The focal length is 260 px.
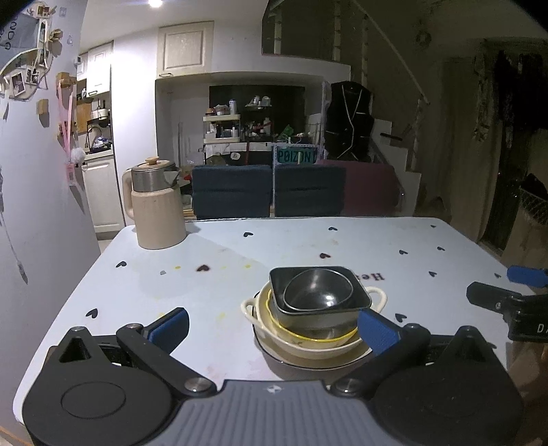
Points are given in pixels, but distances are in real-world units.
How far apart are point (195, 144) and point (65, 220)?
171.8cm

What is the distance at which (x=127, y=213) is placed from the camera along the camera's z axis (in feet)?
2.08

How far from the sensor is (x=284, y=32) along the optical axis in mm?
1536

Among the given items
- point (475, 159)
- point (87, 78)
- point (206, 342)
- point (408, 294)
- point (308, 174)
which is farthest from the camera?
point (475, 159)

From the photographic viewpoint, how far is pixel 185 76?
164.2cm

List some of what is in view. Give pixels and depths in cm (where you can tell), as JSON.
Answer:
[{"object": "steel bowl", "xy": [317, 290], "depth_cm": 37.1}, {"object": "cream two-handled bowl", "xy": [271, 329]}, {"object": "square dark dish", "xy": [360, 302]}, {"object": "dark plate", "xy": [308, 364], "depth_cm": 31.4}]

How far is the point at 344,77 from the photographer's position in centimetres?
172.9

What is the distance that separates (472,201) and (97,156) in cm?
384.5

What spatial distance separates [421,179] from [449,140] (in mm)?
620

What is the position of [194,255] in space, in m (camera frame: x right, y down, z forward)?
(-0.185, 0.008, 0.578)

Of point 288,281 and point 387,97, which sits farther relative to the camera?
point 387,97

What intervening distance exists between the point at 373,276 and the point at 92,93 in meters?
2.54

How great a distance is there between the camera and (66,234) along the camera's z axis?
2.925 feet

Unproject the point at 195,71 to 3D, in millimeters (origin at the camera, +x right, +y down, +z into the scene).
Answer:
(-628, -1440, 1603)

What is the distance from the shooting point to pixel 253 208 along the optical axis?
1.15m

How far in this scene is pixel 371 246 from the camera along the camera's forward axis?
0.65 meters

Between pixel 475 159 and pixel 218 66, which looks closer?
pixel 218 66

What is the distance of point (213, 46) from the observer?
1509 millimetres
